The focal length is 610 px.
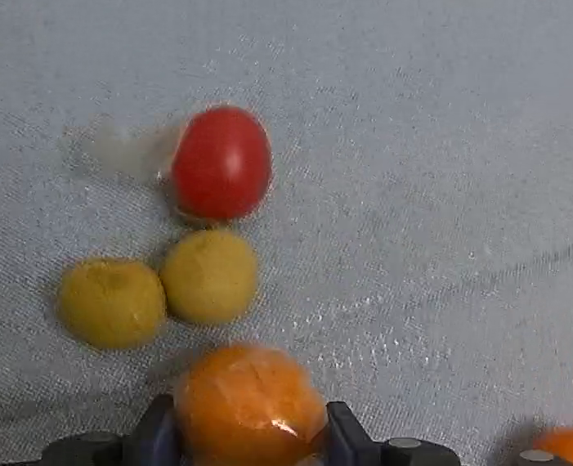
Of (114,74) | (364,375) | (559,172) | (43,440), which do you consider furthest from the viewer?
(559,172)

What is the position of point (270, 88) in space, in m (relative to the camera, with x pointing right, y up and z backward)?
(-0.005, 0.049, -0.204)

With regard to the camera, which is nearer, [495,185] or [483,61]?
[495,185]

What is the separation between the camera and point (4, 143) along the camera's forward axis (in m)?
0.18

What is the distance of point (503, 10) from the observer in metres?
0.24

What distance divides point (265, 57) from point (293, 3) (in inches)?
1.16

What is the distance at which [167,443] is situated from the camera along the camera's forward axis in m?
0.12

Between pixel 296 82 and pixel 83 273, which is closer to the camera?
pixel 83 273

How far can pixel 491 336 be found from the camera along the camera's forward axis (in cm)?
18.6

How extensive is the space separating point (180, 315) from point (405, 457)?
0.08 meters

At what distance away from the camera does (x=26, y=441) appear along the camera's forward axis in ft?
0.48

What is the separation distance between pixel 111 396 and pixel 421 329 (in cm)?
9.4

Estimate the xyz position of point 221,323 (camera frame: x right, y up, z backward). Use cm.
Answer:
(-1.8, -2.5, -17.0)

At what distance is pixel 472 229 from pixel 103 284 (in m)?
0.12

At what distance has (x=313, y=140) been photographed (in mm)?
199

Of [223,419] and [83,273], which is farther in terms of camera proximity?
[83,273]

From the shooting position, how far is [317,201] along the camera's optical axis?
0.628 feet

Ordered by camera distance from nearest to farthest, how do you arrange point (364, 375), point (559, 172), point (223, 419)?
point (223, 419) < point (364, 375) < point (559, 172)

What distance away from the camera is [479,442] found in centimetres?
17.2

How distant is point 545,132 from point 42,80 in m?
0.19

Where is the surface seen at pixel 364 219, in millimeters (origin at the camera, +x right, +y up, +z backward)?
(25, 4, -192)

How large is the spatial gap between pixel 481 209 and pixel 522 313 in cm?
3.8

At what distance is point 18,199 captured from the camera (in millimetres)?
172
